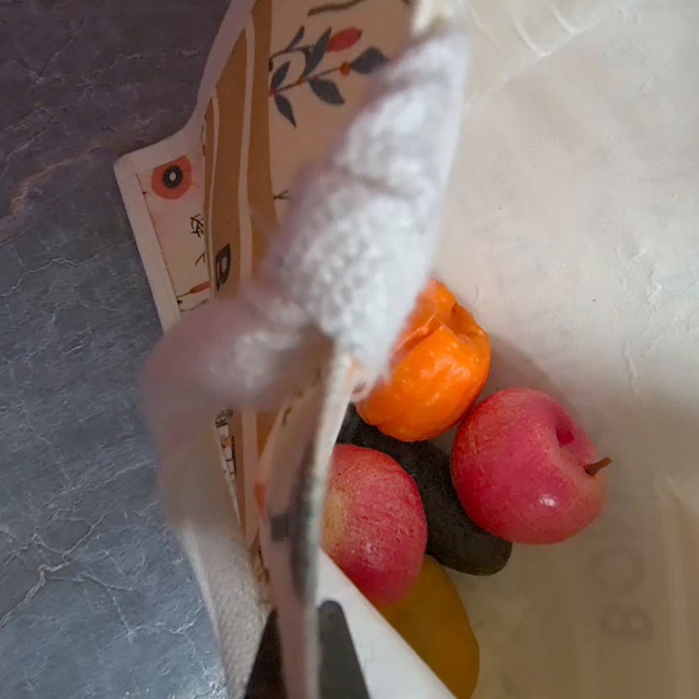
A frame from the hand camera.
Does the left half of the photo contain less or more of the red apple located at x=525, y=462 than the right half?

Less

If I add a logo on one half, which half keeps it off the red apple, right or left?

Left

